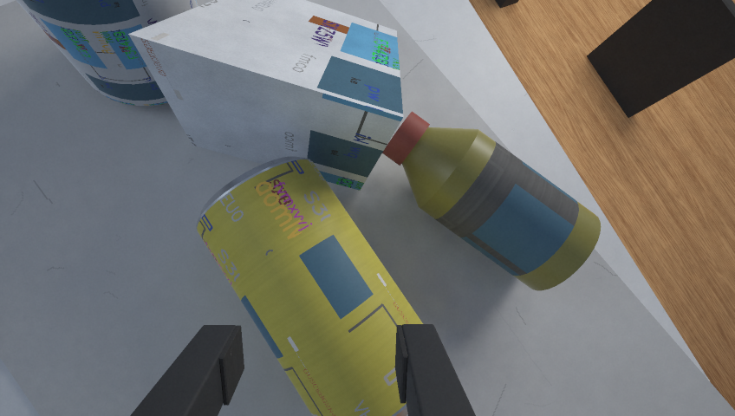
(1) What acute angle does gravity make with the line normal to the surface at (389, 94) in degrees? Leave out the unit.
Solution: 36
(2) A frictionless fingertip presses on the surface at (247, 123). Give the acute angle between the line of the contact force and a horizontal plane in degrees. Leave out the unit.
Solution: 0
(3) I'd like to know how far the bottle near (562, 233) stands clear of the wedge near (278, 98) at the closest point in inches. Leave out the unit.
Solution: 0.2
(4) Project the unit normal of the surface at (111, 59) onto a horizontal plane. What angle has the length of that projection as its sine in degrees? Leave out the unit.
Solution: 90
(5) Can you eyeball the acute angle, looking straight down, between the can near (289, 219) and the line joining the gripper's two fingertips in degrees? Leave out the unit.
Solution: 55
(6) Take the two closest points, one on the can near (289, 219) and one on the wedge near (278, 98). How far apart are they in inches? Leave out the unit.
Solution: 0.2
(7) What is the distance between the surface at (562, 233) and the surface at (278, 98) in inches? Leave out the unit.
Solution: 6.1
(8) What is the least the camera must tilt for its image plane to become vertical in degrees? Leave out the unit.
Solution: 71
